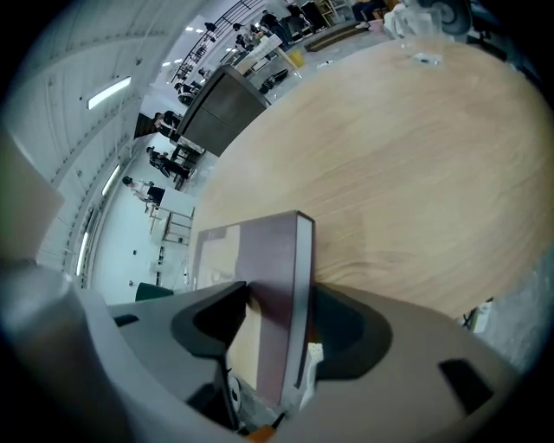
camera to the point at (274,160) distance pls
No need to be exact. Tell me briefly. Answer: I'd say 212 millimetres.
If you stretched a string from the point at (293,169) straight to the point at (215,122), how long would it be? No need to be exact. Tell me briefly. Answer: ~1195 millimetres
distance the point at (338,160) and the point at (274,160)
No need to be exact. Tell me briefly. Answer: 113 millimetres or so.
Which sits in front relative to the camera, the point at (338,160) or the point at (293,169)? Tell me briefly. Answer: That's the point at (338,160).
